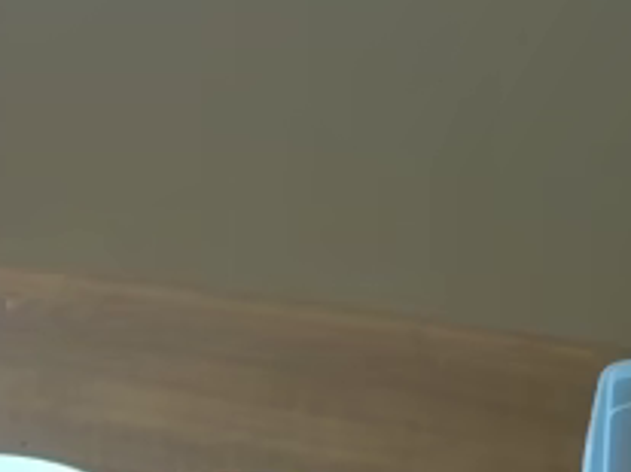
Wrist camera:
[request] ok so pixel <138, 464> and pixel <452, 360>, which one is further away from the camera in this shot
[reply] Pixel <452, 360>.
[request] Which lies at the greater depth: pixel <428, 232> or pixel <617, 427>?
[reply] Pixel <428, 232>.
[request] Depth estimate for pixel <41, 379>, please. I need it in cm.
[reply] About 56.5 centimetres.
